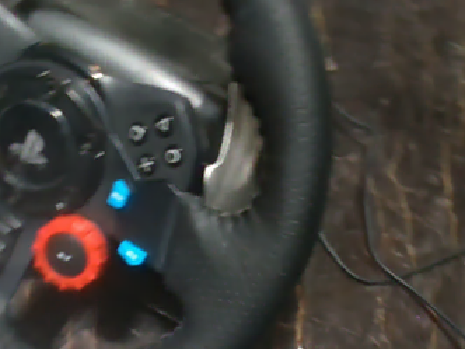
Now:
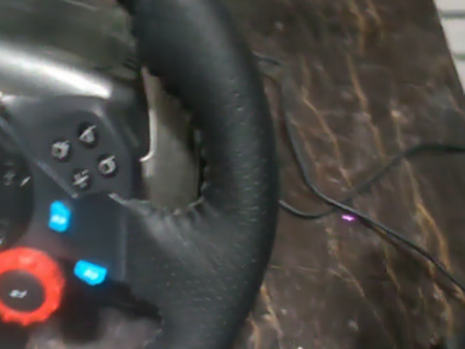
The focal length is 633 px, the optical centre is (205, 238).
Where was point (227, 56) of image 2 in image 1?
[303, 75]
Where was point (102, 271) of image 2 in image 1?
[143, 254]
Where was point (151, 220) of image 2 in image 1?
[198, 215]
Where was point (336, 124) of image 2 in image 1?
[415, 202]
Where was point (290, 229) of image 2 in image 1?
[340, 287]
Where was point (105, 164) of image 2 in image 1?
[171, 154]
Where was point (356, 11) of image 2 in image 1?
[464, 106]
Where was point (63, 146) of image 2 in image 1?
[140, 130]
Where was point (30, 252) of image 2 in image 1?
[84, 221]
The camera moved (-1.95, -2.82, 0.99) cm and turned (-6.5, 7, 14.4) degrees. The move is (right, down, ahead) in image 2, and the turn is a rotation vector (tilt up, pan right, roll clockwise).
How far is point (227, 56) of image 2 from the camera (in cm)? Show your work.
In image 1: (303, 75)
Lens distortion: small
Without the rotation = (303, 75) rotated by (6.5, -7, -14.4) degrees = (174, -12)
Shift in y = -12 − 56 = -68 px
Pixels from centre = -12 − 238 = -250 px
Depth = (focal length × move down − pixels from centre × move ahead) / shift = (633 × (-2.82) − (-250) × 0.99) / (-68) = (-1785.06 − (-247.5)) / (-68) = -1537.56 / (-68) = 22.6 cm
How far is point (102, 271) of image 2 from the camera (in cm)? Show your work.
In image 1: (143, 254)
Lens distortion: small
Without the rotation = (143, 254) rotated by (6.5, -7, -14.4) degrees = (61, 207)
Shift in y = 207 − 271 = -64 px
Pixels from centre = 207 − 238 = -31 px
Depth = (focal length × move down − pixels from centre × move ahead) / shift = (633 × (-2.82) − (-31) × 0.99) / (-64) = (-1785.06 − (-30.69)) / (-64) = -1754.37 / (-64) = 27.4 cm
